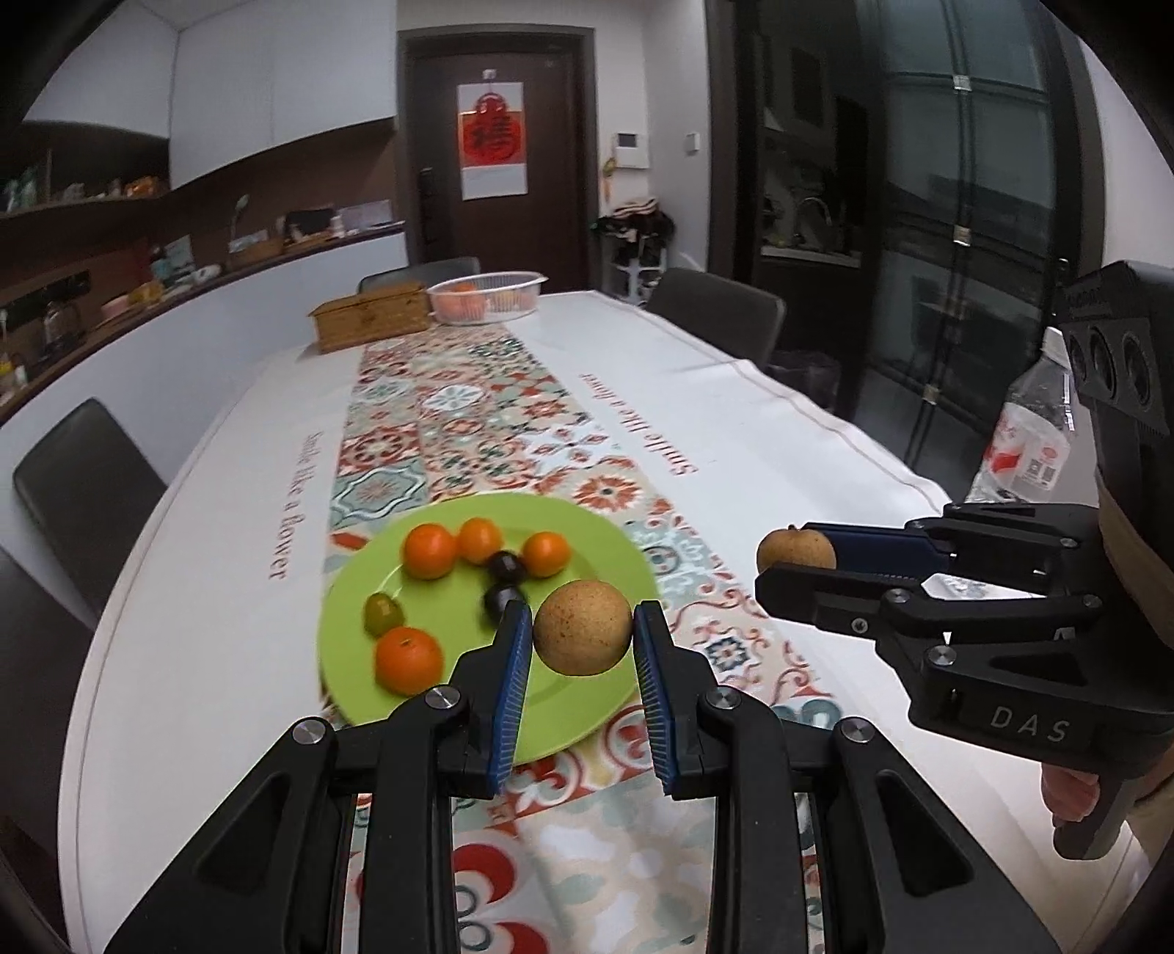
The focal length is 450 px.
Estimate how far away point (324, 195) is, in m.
1.429
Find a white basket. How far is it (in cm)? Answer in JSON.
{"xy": [495, 296], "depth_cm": 85.6}
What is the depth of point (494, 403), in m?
0.553
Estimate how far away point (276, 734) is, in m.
0.203
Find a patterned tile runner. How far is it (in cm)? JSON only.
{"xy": [580, 859], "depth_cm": 16.1}
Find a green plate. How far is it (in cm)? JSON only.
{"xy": [564, 710], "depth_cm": 21.4}
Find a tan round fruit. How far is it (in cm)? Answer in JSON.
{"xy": [585, 621], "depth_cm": 11.6}
